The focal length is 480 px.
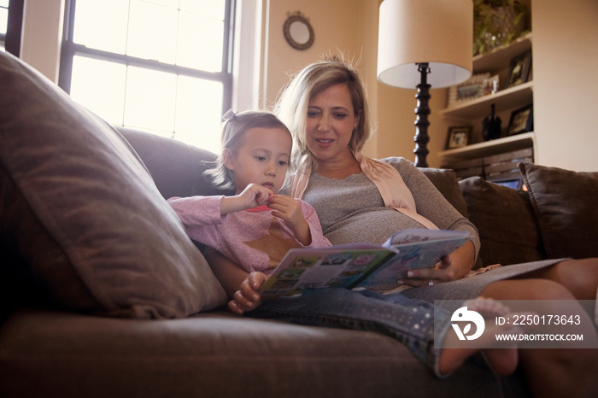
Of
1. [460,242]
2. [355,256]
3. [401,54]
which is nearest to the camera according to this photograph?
[355,256]

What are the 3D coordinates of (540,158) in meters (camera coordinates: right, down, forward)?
(1.61, -0.27, 3.22)

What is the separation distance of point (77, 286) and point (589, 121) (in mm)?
3121

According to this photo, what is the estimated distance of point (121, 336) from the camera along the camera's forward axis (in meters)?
0.62

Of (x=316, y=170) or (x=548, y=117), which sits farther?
(x=548, y=117)

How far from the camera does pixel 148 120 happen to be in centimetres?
346

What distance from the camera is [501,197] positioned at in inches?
76.1

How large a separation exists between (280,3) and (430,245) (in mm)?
3180

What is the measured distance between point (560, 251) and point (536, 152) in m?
1.59

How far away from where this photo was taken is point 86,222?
70cm

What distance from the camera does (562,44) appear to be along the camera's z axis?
10.2 ft

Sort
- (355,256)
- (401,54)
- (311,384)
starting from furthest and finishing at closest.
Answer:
1. (401,54)
2. (355,256)
3. (311,384)

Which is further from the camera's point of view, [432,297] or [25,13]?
[25,13]

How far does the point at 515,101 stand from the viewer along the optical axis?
142 inches

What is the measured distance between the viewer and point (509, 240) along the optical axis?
73.5 inches

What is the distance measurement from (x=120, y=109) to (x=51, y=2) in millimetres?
765

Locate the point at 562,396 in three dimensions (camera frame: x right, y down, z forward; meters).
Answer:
(0.43, 0.32, 0.78)

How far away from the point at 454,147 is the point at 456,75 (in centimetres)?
150

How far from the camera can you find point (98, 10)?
10.8ft

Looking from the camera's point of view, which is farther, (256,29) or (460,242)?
(256,29)

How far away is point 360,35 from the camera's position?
13.2 ft

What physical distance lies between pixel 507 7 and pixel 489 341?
10.9ft

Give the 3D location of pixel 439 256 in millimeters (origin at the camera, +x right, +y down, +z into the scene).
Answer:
(309, 127, 1057)
